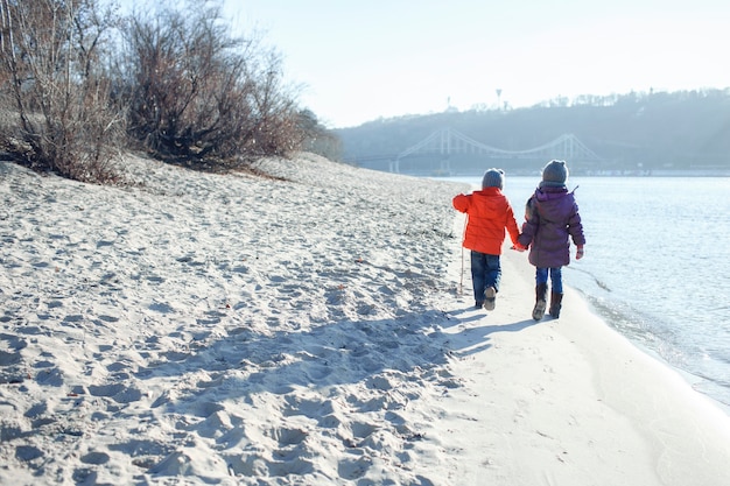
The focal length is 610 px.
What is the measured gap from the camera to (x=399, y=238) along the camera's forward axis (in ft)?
28.7

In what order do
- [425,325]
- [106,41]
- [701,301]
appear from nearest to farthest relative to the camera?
[425,325] → [701,301] → [106,41]

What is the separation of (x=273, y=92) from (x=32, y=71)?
28.0 feet

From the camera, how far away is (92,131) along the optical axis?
380 inches

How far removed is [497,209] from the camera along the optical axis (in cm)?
546

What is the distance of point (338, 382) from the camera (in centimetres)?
351

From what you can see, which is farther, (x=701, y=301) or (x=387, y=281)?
(x=701, y=301)

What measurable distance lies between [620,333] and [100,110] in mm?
8309

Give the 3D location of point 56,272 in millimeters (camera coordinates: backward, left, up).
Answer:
(-4941, 2479, -234)

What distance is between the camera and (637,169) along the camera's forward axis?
75125 millimetres

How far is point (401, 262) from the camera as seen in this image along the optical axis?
6.98m

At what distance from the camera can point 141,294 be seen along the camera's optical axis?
4699 mm

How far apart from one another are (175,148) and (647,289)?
35.8 ft

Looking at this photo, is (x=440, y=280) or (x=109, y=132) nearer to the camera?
(x=440, y=280)

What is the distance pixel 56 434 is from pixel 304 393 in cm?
121

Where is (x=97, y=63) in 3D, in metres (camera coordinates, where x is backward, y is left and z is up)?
(-12.78, 5.56, 3.73)

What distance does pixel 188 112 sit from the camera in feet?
49.4

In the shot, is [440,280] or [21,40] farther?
[21,40]

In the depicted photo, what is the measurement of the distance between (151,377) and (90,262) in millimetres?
2441

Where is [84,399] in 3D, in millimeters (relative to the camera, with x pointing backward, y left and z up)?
(-2992, 1365, -761)

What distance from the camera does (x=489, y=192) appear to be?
5484 mm

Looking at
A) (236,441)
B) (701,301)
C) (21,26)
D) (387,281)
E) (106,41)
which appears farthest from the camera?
(106,41)

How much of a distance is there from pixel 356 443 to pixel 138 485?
3.16ft
